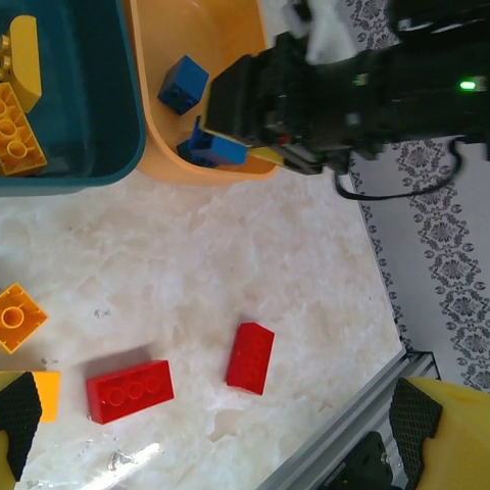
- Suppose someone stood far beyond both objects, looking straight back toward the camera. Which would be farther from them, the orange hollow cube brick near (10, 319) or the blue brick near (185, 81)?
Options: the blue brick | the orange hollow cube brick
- the orange hollow cube brick
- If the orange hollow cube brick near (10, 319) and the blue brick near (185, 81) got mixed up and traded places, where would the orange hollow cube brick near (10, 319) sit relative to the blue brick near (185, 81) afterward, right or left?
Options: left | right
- right
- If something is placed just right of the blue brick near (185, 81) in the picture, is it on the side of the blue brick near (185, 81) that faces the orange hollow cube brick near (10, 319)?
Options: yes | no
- no
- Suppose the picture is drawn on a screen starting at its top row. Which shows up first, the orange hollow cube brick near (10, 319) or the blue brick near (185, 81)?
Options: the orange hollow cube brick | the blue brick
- the blue brick
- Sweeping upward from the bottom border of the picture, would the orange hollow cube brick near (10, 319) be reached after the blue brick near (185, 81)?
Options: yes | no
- no
